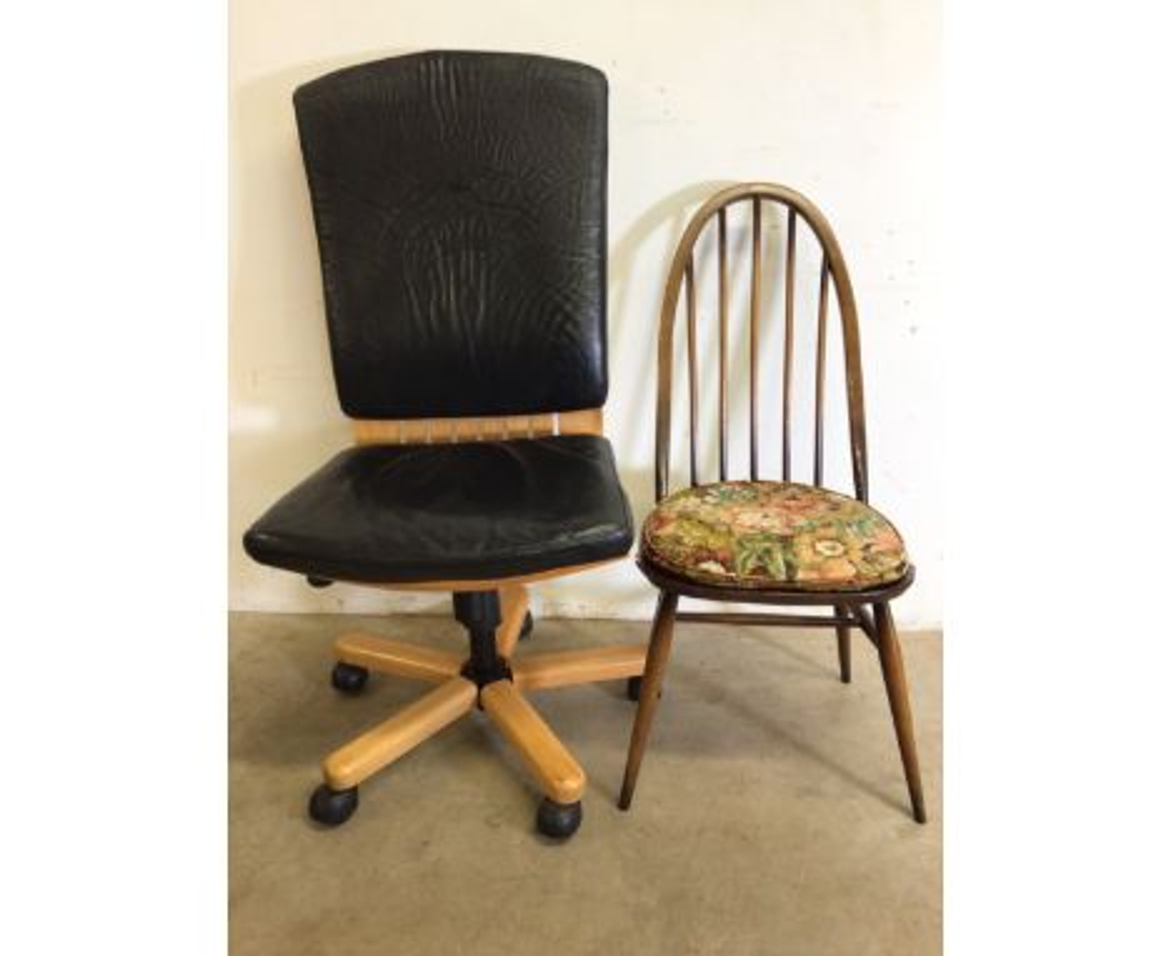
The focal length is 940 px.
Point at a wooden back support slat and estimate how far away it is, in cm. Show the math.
Position in the image: (754, 336)
Opposite edges: (756, 479), (759, 183)
Size in the image = √((759 - 756)² + (479 - 183)²) = 296 px
Real size ≈ 43.1 cm
Distance from the camera = focal length · real size / size in the image = 940 · 43.1 / 296 = 136.9 cm
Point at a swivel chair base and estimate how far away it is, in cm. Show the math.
Position in the image: (464, 696)
Opposite edges: (324, 762), (641, 671)
Size in the image = √((641 - 324)² + (762 - 671)²) = 330 px
Real size ≈ 48.4 cm
Distance from the camera = focal length · real size / size in the image = 940 · 48.4 / 330 = 137.9 cm
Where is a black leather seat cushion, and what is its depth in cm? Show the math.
Position in the image: (451, 511)
Opposite edges: (246, 536), (621, 496)
Size in the image = √((621 - 246)² + (536 - 496)²) = 377 px
Real size ≈ 46.0 cm
Distance from the camera = focal length · real size / size in the image = 940 · 46.0 / 377 = 114.7 cm
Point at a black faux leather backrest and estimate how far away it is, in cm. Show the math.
Position in the image: (461, 231)
Opposite edges: (441, 51), (481, 414)
Size in the image = √((481 - 441)² + (414 - 51)²) = 365 px
Real size ≈ 53.3 cm
Distance from the camera = focal length · real size / size in the image = 940 · 53.3 / 365 = 137.3 cm
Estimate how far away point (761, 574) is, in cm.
113.3
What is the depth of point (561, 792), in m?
1.216
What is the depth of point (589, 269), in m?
1.374
